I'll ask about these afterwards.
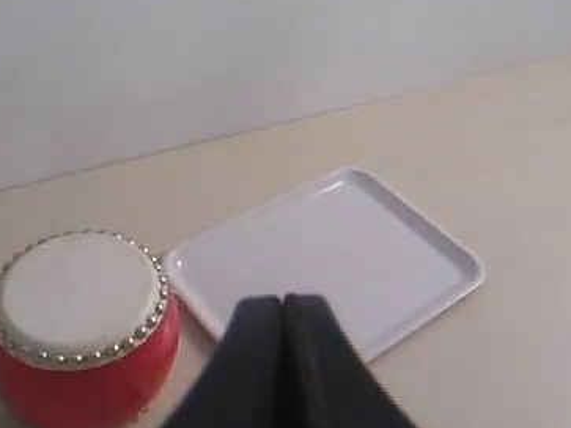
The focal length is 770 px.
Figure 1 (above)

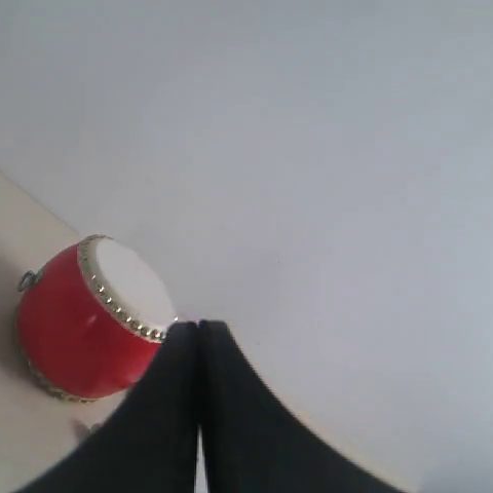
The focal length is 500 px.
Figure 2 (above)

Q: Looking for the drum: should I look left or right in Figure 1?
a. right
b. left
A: b.
